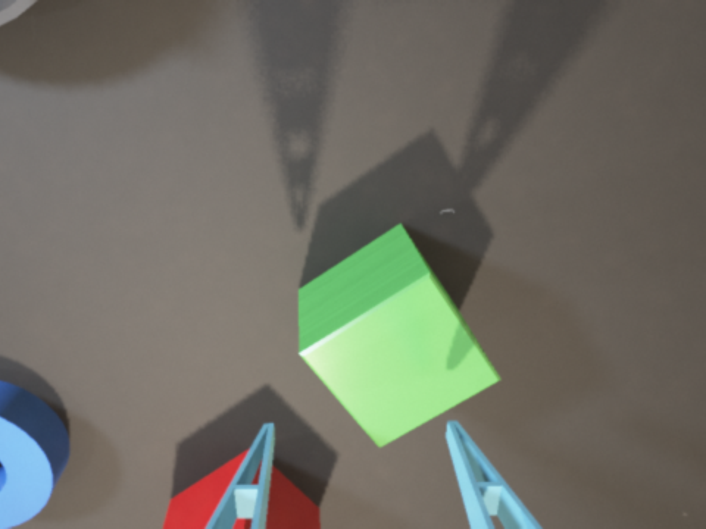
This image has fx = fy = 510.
### How far away from the viewer does pixel (569,225) sit (mm)? Tell me briefly.
Pixel (569,225) appears at a camera distance of 214 millimeters.

### How far away from the viewer does pixel (236,234) sit (mm)? Tell me briefly.
Pixel (236,234) appears at a camera distance of 200 millimeters.

### How far away from the viewer does the block at (390,338) sit (mm)? Tell me briefly.
The block at (390,338) appears at a camera distance of 167 millimeters.

### How far away from the viewer does pixel (559,263) sit (mm)? Tell me briefly.
Pixel (559,263) appears at a camera distance of 220 millimeters.

### How far away from the viewer does pixel (631,328) sit (mm)? Tell me briefly.
Pixel (631,328) appears at a camera distance of 237 millimeters.

### How far away from the viewer does pixel (459,294) sit (mm)? Tell me briefly.
Pixel (459,294) appears at a camera distance of 221 millimeters.

### How far is it from the block at (390,338) over to pixel (559,263) (mm)? Tell me briefly.
The straight-line distance between the block at (390,338) and pixel (559,263) is 95 millimeters.

### How far is pixel (62,431) from where the picture was taken (mm)? Tell me briefly.
The distance from the camera to pixel (62,431) is 225 millimeters.

